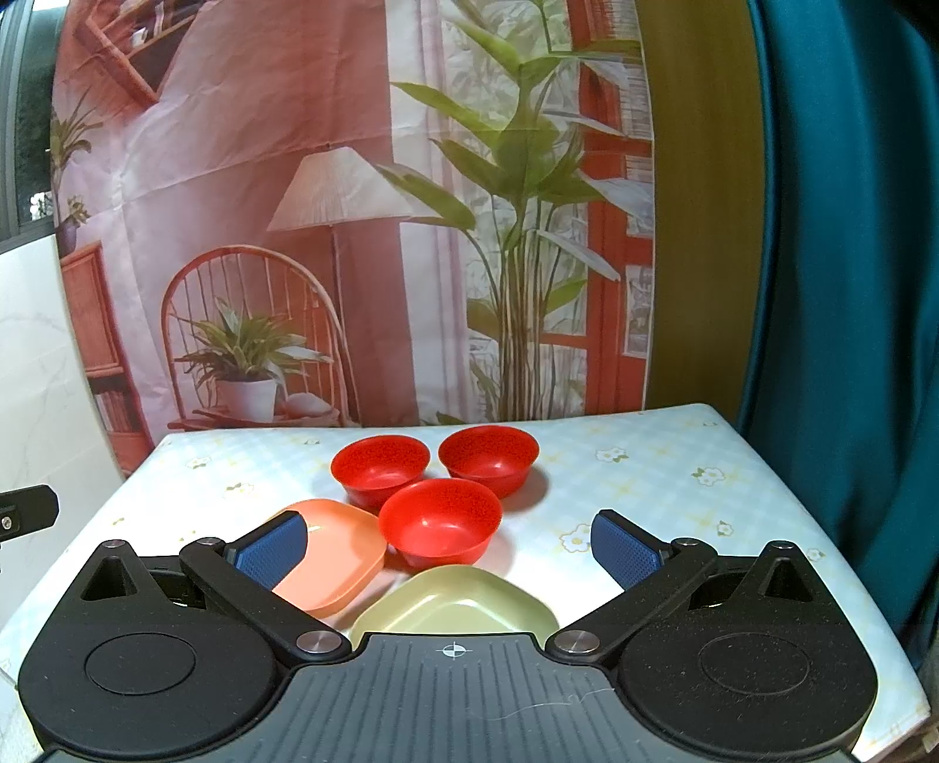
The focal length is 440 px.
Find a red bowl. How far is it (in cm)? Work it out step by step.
Position in the image: (435, 523)
Edge pixels: (379, 528), (501, 516)
Span in pixels = sqrt((501 - 379)^2 + (528 - 516)^2) = 123 px
True span ≈ 11.9 cm
Depth = focal length * true span / span in pixels = 440 * 11.9 / 123 = 42.6 cm
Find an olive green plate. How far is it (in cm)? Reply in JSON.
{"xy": [448, 600], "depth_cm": 36.7}
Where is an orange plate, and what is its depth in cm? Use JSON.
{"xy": [344, 557], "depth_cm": 43.5}
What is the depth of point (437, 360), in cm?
73.5
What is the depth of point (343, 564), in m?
0.427
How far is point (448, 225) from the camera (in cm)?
63.1
